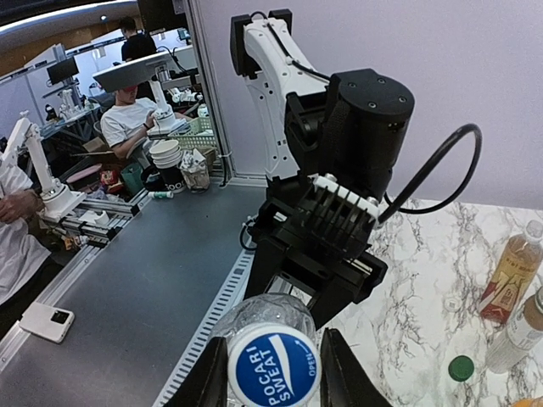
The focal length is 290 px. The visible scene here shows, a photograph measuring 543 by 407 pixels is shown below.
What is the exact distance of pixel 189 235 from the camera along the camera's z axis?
2.242 ft

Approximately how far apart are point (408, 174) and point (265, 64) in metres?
0.51

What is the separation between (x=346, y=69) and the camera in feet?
1.96

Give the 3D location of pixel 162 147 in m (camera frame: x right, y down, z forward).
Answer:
(-0.289, -0.152, 0.792)

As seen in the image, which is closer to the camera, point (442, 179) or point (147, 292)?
point (147, 292)

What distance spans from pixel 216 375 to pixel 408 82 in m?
0.67

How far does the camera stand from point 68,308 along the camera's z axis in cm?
52.4

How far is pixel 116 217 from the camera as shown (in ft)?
2.60

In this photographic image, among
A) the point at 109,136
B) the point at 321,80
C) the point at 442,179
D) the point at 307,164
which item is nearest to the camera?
the point at 307,164

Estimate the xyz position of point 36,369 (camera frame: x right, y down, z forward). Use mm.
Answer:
(-451, 333, 391)

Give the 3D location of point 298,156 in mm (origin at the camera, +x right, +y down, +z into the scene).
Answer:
(34, -45, 290)

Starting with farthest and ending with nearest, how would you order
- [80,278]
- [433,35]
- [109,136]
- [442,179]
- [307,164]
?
[109,136] > [442,179] > [80,278] > [433,35] > [307,164]

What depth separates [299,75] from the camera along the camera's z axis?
316mm

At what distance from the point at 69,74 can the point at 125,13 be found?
2469mm

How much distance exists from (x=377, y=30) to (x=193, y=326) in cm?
69.0

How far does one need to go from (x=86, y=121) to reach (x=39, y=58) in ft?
3.21

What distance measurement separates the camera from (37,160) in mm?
737

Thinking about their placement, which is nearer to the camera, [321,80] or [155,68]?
[321,80]

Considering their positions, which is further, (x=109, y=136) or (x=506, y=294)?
(x=109, y=136)

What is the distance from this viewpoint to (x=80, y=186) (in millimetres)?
2362

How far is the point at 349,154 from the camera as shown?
0.21 metres

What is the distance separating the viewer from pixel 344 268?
0.18 metres

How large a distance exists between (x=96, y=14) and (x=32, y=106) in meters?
2.45
